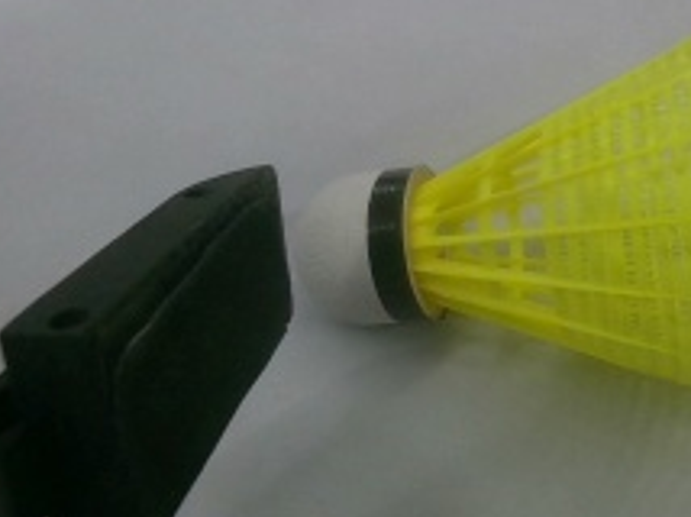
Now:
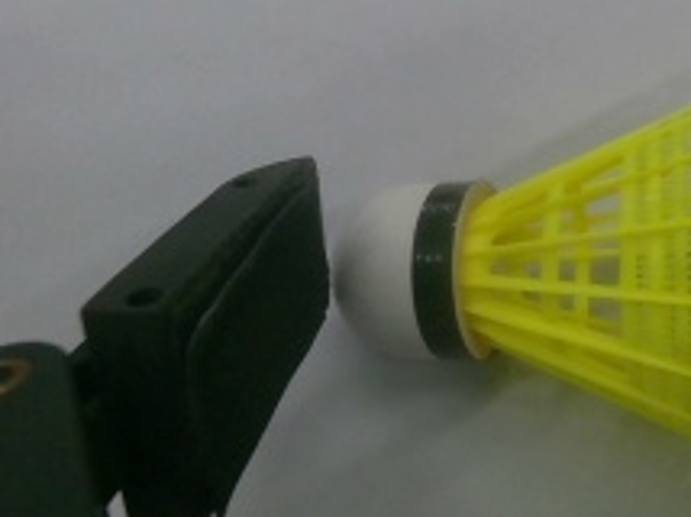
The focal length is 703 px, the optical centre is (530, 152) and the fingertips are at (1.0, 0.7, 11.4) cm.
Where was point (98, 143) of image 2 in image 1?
[73, 159]
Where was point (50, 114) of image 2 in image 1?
[25, 138]
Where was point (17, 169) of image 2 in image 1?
out of view
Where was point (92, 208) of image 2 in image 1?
[67, 216]
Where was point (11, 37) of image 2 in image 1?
out of view
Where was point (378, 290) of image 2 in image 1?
[337, 264]
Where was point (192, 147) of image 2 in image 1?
[165, 155]
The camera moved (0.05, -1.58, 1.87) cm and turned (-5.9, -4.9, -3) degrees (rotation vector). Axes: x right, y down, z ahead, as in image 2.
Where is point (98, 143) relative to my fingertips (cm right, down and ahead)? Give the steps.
Match in image 1: (73, 159)
Lens distortion: small
Corrected for the turn = (73, 159) rotated by (5.9, 4.9, 3) degrees = (154, 66)
Disparity in y = 66 - 143 = -77 px
Pixels from centre = 66 - 152 = -86 px
Depth = (focal length * move down - pixels from centre * move ahead) / disparity = (703 * (-1.58) - (-86) * 1.87) / (-77) = (-1110.74 - (-160.82)) / (-77) = -949.92 / (-77) = 12.3 cm
Right of the camera = (x - centre x) * depth / focal length = (98 - 530) * 12.3 / 703 = -7.6 cm
Down from the camera = (y - centre y) * depth / focal length = (143 - 152) * 12.3 / 703 = -0.2 cm
Offset = (right, down, depth) - fingertips = (-7.6, -0.2, 12.3) - (1.0, 0.7, 11.4) = (-8.6, -0.9, 0.9) cm
Between the fingers? no
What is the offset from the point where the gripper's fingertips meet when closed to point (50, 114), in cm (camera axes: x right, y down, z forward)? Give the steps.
Match in image 1: (25, 138)
Lens distortion: small
Corrected for the turn = (25, 138) rotated by (5.9, 4.9, 3) degrees = (110, 44)
Disparity in y = 44 - 114 = -70 px
Pixels from centre = 44 - 152 = -108 px
Depth = (focal length * move down - pixels from centre * move ahead) / disparity = (703 * (-1.58) - (-108) * 1.87) / (-70) = (-1110.74 - (-201.96)) / (-70) = -908.78 / (-70) = 13.0 cm
Right of the camera = (x - centre x) * depth / focal length = (50 - 530) * 13.0 / 703 = -8.9 cm
Down from the camera = (y - centre y) * depth / focal length = (114 - 152) * 13.0 / 703 = -0.7 cm
Offset = (right, down, depth) - fingertips = (-8.9, -0.7, 13.0) - (1.0, 0.7, 11.4) = (-9.9, -1.4, 1.6) cm
Between the fingers? no
